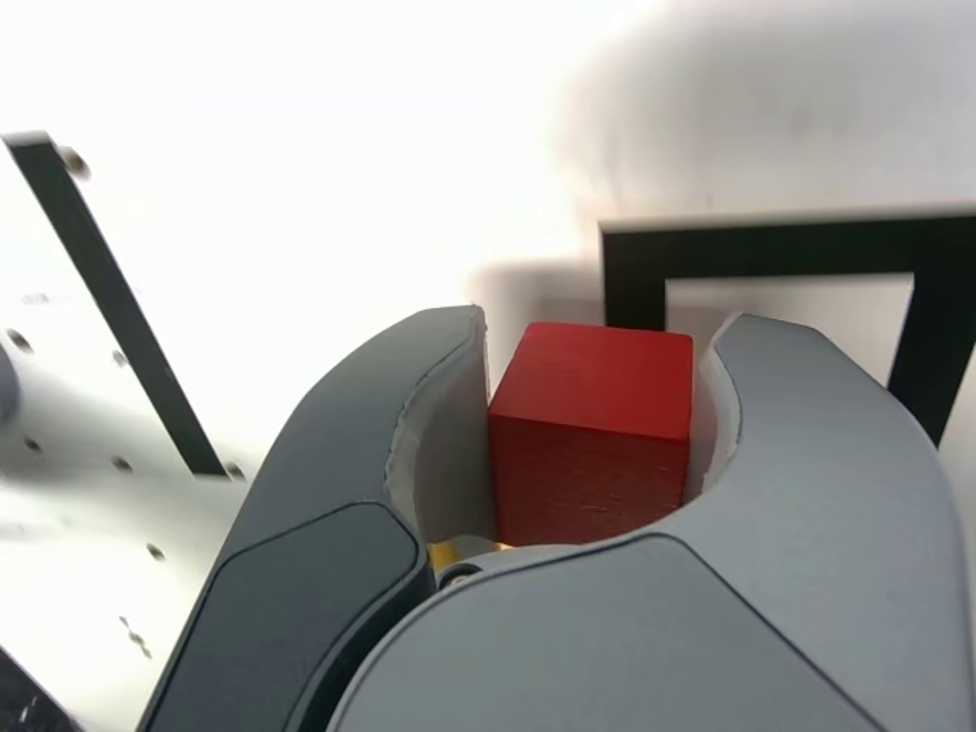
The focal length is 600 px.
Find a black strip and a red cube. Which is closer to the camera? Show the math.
Black strip: pixel (38, 160), depth ≈ 19.6 cm
Red cube: pixel (590, 404), depth ≈ 11.7 cm
Comparison: 11.7 < 19.6
Closer: red cube
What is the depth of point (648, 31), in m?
0.136
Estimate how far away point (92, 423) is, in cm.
26.9
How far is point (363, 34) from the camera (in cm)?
15.0
